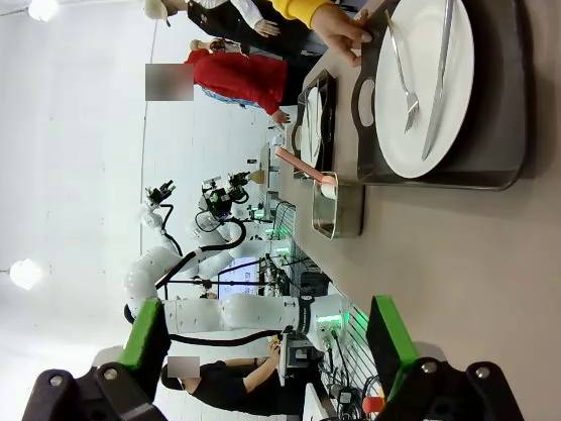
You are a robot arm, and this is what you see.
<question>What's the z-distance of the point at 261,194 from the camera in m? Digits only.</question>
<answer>4.63</answer>
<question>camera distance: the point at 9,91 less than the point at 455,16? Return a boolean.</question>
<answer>False</answer>
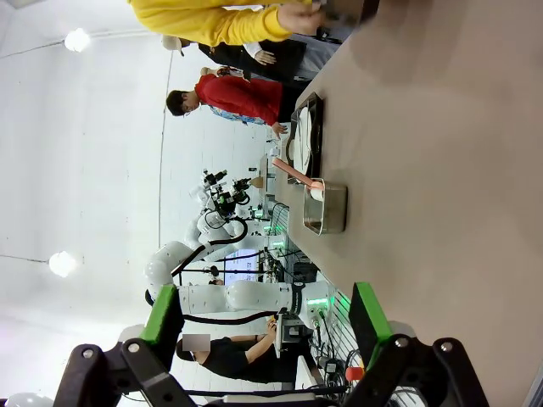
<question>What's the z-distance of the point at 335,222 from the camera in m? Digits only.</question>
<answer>0.65</answer>
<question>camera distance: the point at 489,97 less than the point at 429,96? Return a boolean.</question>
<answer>True</answer>
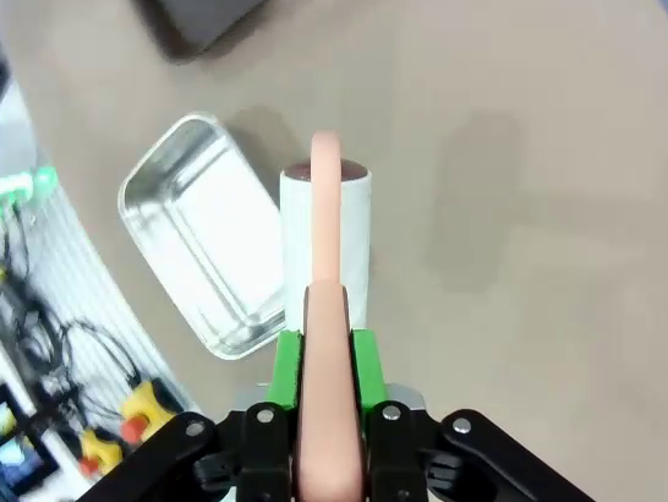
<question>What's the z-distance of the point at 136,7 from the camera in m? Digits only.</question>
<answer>0.35</answer>
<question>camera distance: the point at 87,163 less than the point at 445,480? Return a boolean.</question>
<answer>False</answer>
